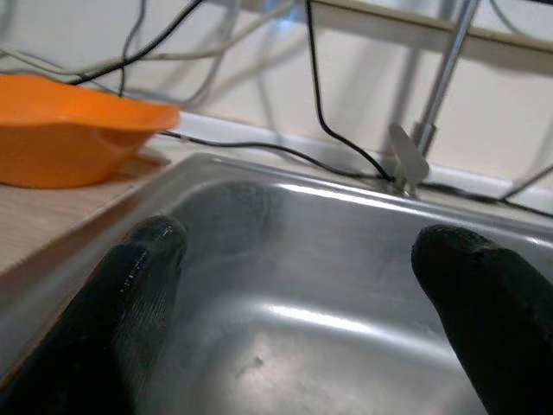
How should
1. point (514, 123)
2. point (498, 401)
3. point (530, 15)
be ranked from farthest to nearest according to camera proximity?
point (514, 123)
point (530, 15)
point (498, 401)

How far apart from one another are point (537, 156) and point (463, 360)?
1.633 ft

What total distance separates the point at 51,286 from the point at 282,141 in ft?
1.175

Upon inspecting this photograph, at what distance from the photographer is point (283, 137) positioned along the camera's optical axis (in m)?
0.468

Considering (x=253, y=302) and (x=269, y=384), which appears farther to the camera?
(x=253, y=302)

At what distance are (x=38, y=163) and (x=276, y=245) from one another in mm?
249

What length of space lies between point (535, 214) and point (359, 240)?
253 millimetres

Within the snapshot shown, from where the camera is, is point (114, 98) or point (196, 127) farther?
point (196, 127)

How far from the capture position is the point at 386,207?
38.9 cm

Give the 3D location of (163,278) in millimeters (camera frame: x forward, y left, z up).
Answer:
(78, 26, -17)

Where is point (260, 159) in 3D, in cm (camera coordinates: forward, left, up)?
(43.9, 2.1, 5.5)

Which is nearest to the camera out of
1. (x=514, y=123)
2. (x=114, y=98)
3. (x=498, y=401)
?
(x=498, y=401)

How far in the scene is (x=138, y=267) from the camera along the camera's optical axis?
0.069m

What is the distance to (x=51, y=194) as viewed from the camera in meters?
0.230

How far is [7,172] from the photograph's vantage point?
214 mm

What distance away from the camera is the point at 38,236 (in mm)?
179

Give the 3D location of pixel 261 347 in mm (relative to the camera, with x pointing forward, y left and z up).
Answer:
(376, 17, -156)

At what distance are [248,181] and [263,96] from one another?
0.151 meters

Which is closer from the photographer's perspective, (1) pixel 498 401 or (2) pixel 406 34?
(1) pixel 498 401

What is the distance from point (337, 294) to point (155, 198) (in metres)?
0.256

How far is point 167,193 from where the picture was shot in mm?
279

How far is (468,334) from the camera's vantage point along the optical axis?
7.9 centimetres

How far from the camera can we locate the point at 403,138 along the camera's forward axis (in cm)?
37.5
